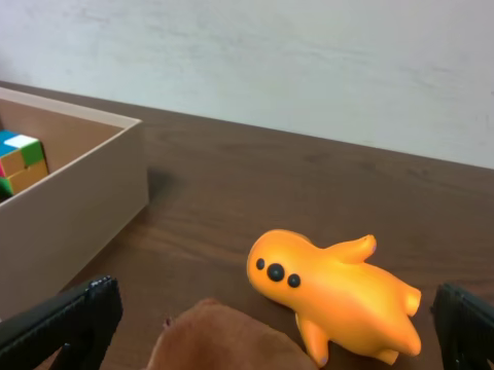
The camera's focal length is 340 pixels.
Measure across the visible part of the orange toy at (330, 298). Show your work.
True size ≈ 11.4 cm
Edge pixels: (271, 298), (419, 298)
Size in pixels = 419 - 271 = 148 px
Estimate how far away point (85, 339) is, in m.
0.08
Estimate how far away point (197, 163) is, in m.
0.48
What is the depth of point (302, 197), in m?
0.45
